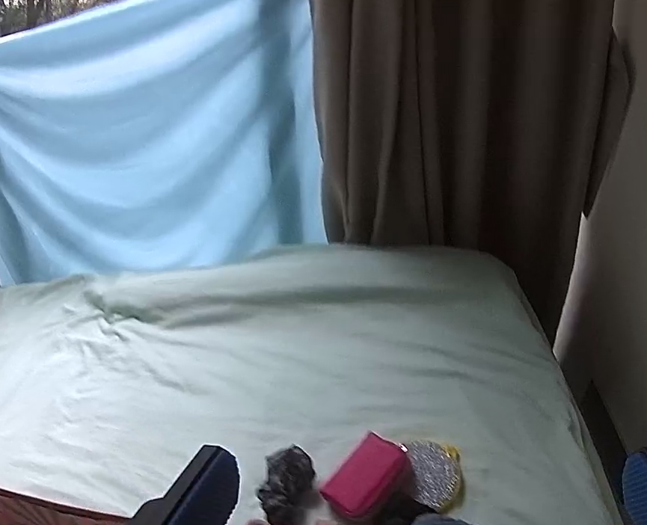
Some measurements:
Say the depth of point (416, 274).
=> I'd say 31.4in.
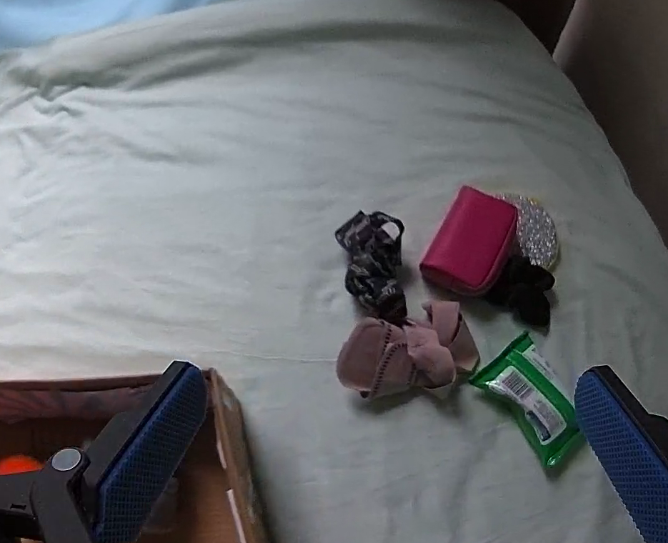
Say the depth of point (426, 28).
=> I'd say 22.6in.
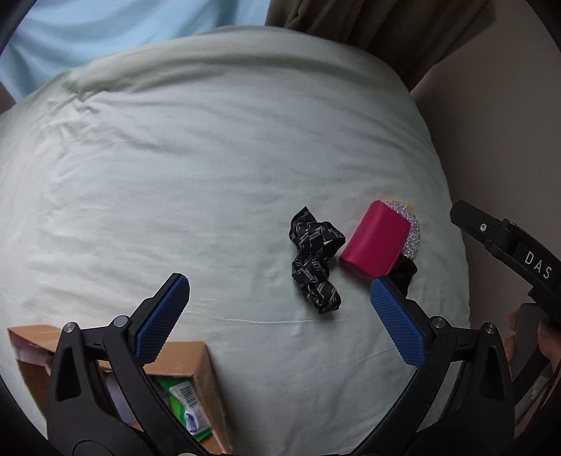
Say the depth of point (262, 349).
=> I'd say 9.0in.
